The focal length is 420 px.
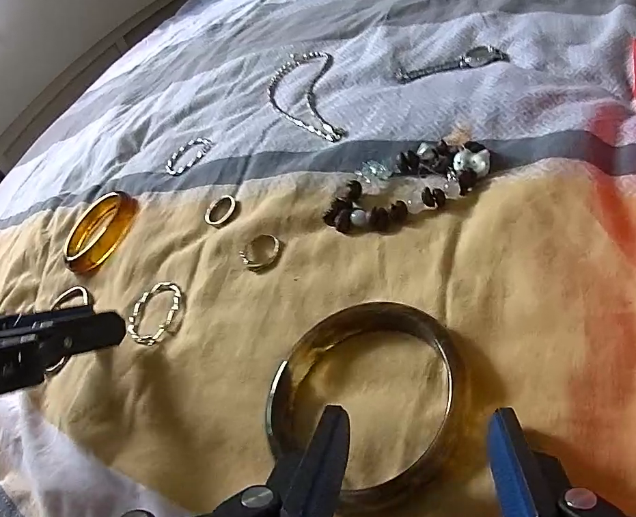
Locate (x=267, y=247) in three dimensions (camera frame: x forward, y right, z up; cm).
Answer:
(21.3, -2.6, 0.6)

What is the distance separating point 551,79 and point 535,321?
163 mm

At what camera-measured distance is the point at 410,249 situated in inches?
6.85

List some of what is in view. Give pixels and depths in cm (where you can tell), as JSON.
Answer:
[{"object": "watch", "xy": [481, 57], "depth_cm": 25.1}, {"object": "olive-brown bangle", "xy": [449, 370]}, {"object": "beaded bracelet", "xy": [409, 185]}]

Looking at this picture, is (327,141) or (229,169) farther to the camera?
(229,169)

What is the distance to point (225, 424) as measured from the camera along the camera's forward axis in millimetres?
161

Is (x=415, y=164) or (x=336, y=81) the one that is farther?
(x=336, y=81)

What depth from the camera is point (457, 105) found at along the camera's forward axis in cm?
22.0

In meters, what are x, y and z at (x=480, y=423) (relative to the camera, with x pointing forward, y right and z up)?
(0.117, 0.050, -0.052)

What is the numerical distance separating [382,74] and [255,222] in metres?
0.150

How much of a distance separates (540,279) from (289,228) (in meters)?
0.124

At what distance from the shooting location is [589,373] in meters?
0.109

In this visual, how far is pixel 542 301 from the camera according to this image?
0.432 ft

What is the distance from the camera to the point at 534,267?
0.140m

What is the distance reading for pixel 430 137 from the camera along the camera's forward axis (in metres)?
0.213

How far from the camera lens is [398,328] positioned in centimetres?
15.3

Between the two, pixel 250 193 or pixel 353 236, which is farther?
pixel 250 193

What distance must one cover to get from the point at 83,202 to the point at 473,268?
14.64 inches
